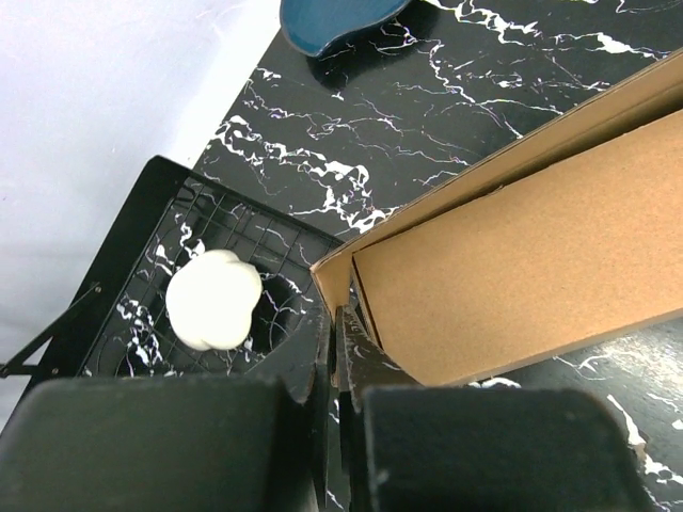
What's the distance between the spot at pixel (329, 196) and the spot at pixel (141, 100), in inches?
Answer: 9.1 inches
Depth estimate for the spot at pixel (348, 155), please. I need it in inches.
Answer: 16.2 inches
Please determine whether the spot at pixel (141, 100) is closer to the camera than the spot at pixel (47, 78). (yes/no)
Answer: No
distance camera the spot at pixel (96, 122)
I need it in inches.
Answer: 16.4 inches
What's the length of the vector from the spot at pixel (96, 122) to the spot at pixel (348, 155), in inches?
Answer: 10.1 inches
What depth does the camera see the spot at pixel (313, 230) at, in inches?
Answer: 14.3 inches
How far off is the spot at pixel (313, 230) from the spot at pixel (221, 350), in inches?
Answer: 6.3 inches
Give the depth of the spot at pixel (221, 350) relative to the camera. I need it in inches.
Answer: 16.3 inches
